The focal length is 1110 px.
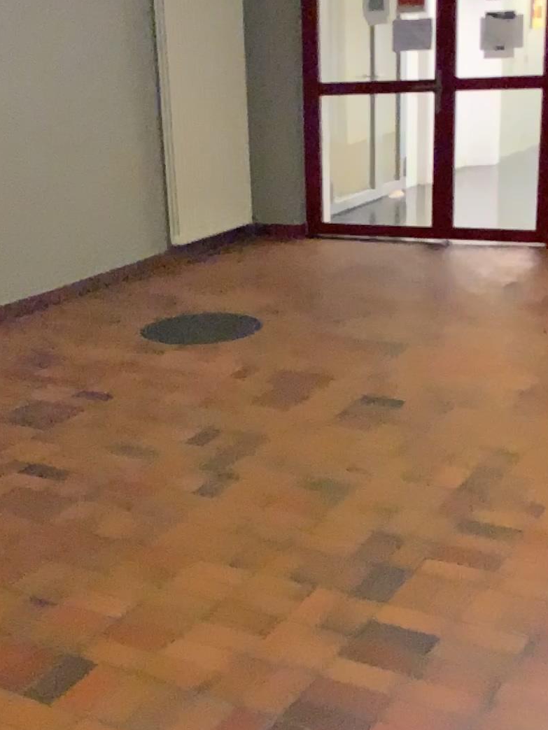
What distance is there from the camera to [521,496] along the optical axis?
3.71 meters

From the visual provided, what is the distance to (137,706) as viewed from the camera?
8.50ft

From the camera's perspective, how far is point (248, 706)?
2.59 m

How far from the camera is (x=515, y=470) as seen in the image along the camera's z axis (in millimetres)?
3926

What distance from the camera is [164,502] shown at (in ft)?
12.4

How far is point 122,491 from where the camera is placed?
387 cm

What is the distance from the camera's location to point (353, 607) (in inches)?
120
